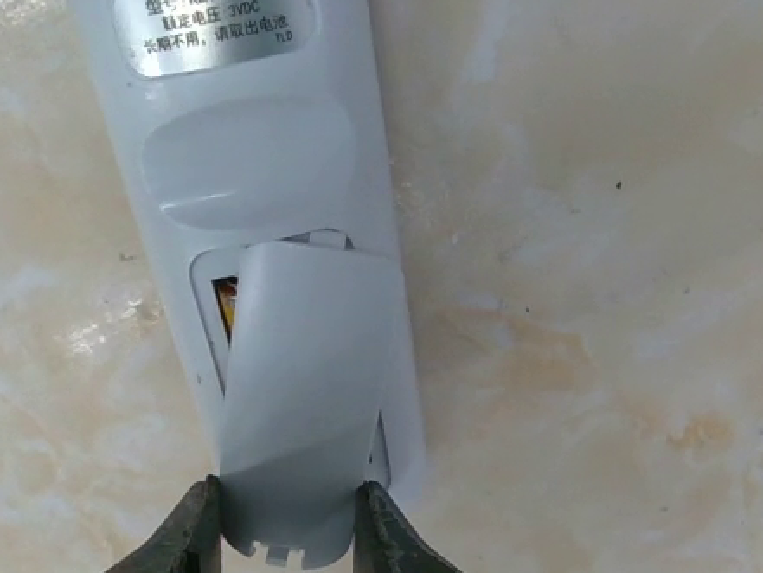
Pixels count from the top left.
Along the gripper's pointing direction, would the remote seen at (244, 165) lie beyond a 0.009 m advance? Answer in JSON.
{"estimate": true}
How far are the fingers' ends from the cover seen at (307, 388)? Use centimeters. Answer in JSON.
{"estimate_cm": 2.9}
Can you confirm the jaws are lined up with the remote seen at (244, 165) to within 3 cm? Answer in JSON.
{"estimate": false}
